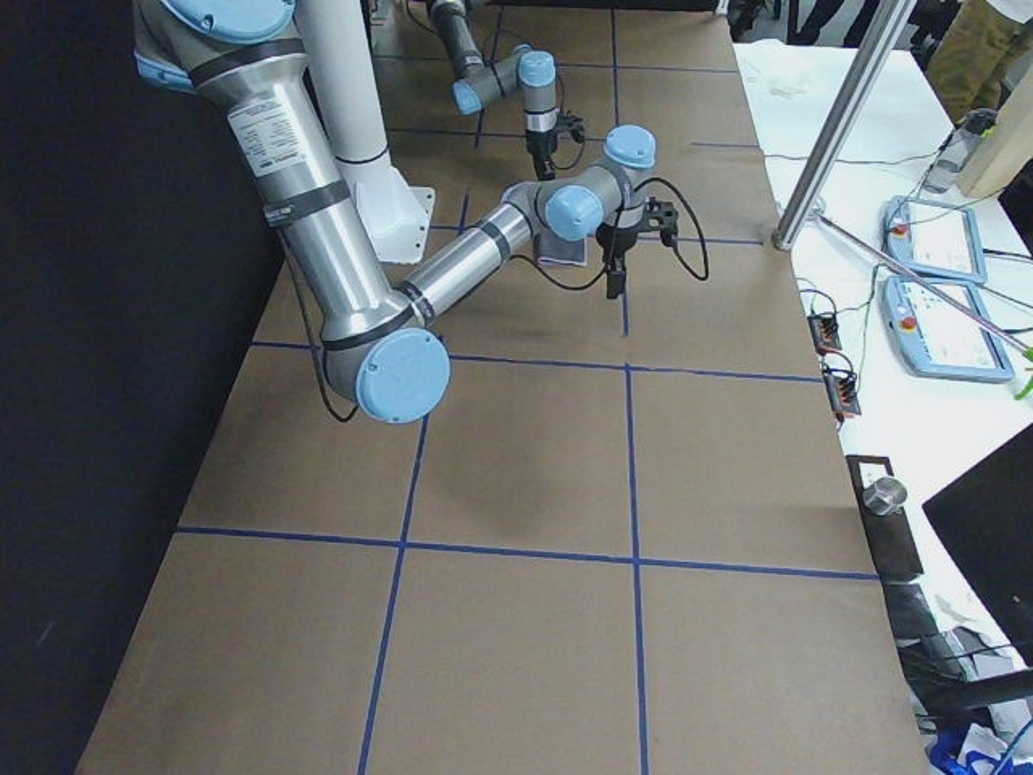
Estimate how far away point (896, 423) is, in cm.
128.1
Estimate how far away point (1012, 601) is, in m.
0.879
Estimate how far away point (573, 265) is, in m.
1.406
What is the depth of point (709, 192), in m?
1.567
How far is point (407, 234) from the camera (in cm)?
144.7
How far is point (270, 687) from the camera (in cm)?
89.8
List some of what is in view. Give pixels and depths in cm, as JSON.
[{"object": "clear water bottle", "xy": [945, 176], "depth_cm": 162.2}, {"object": "black flat box", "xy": [890, 540], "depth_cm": 106.5}, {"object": "silver metal cylinder", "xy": [885, 496], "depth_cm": 108.5}, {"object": "black monitor", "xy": [985, 515], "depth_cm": 88.1}, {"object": "aluminium frame post", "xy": [849, 105], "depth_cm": 113.0}]
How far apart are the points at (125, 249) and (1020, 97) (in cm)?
206.2
